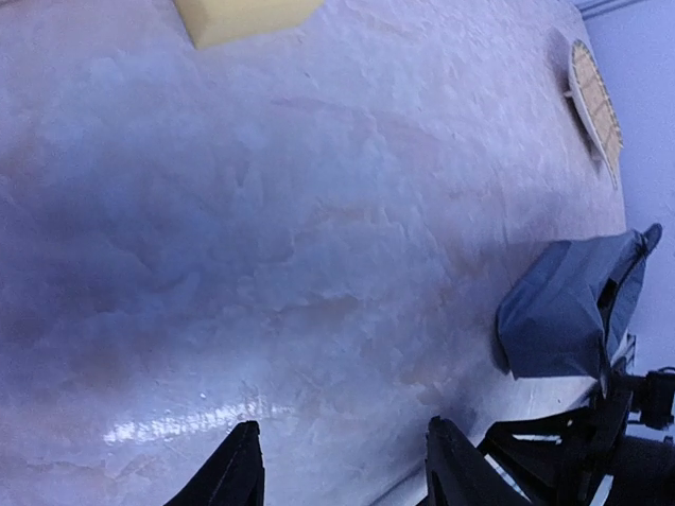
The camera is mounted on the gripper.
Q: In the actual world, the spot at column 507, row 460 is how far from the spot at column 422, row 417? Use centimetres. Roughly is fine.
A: The distance is about 7 cm.
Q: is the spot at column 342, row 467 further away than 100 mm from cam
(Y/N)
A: Y
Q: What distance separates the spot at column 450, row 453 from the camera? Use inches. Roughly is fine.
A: Roughly 3 in from the viewpoint.
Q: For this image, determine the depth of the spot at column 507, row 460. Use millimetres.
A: 205 mm, roughly.
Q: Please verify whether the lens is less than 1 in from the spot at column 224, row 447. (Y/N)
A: N
